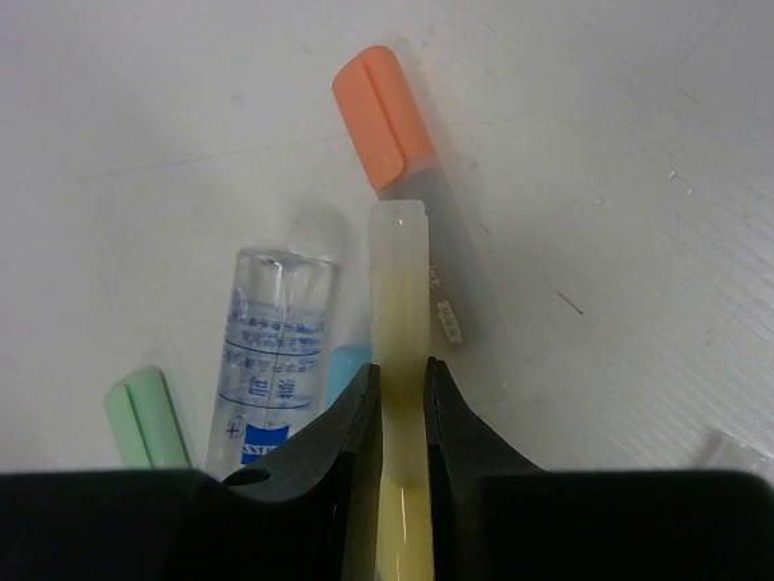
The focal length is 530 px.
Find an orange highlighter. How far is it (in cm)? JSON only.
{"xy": [374, 97], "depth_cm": 16.4}
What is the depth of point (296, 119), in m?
0.19
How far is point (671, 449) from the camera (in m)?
0.14
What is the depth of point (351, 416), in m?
0.10
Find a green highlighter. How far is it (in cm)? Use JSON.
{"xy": [137, 404], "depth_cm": 21.8}
